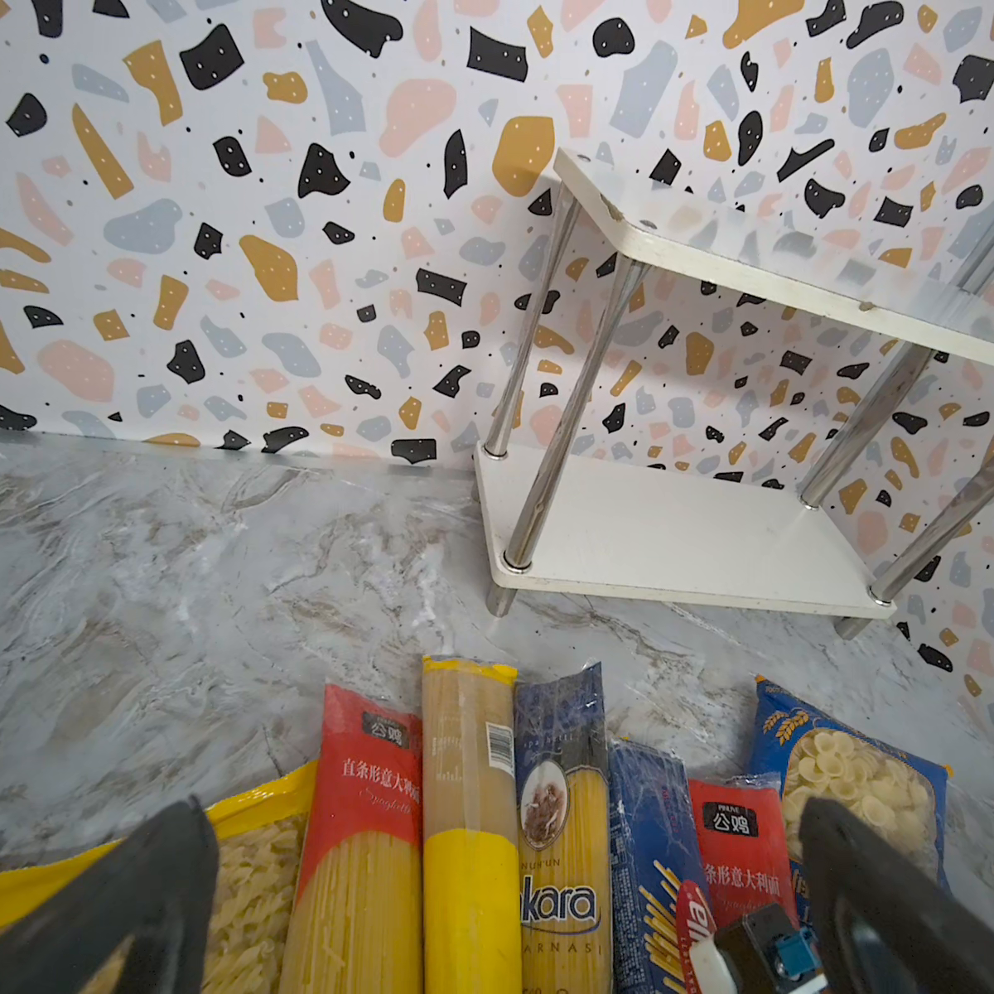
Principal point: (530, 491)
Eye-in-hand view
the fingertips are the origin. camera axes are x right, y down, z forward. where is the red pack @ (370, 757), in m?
(-0.101, 0.094, 0.278)
